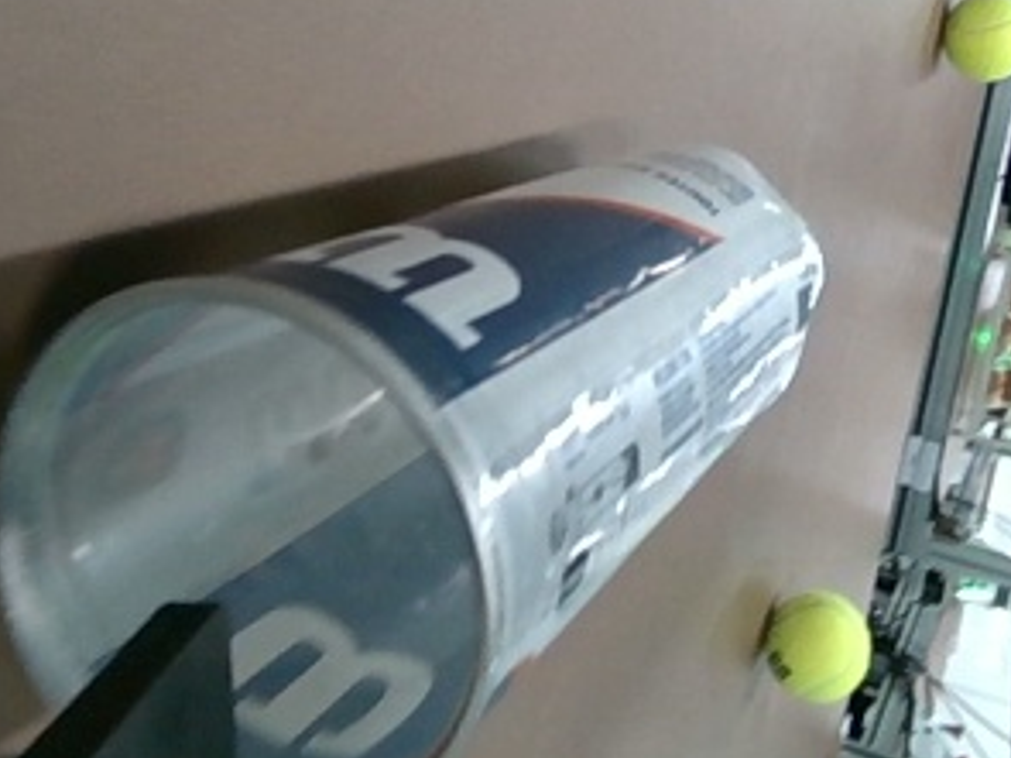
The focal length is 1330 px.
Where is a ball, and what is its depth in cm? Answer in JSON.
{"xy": [817, 632], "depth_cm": 83.8}
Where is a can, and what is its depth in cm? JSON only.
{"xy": [375, 471], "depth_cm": 22.2}
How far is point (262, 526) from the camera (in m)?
0.22
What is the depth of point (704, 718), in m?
0.70
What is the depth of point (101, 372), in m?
0.18
